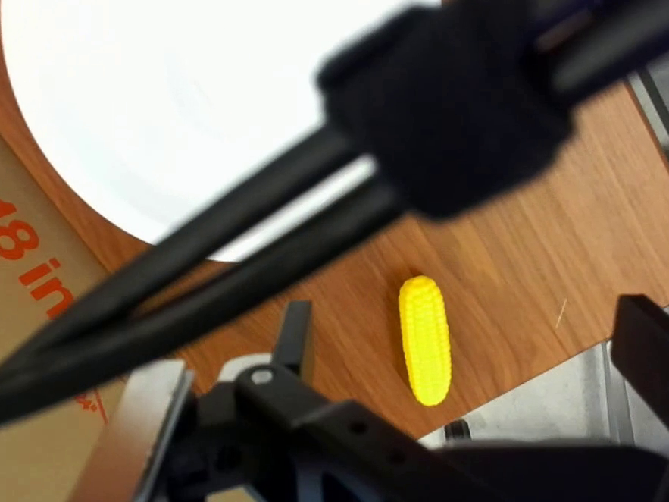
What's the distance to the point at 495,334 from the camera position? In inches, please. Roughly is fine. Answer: Around 15 in.
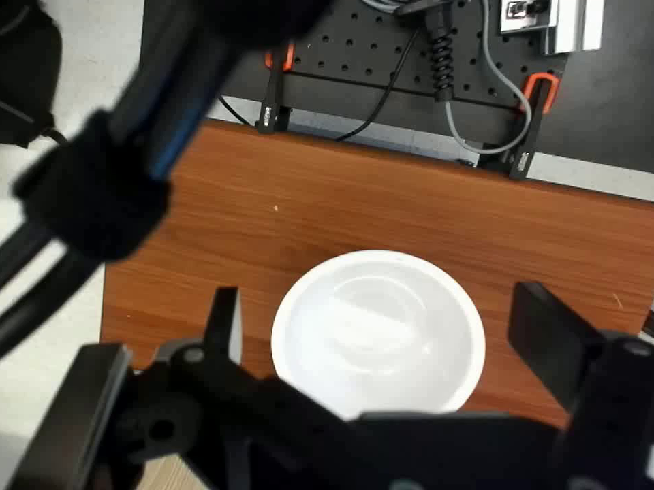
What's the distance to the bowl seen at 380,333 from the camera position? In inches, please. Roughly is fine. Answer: Around 23 in.
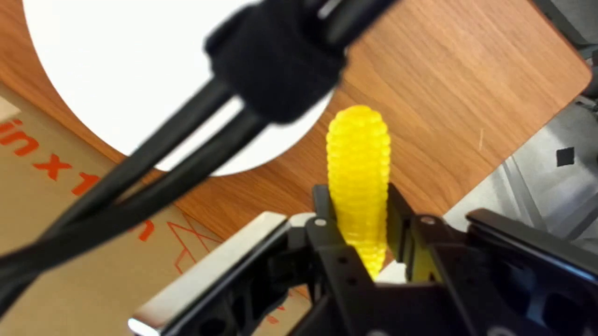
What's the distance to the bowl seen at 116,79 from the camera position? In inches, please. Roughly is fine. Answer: Around 11 in.
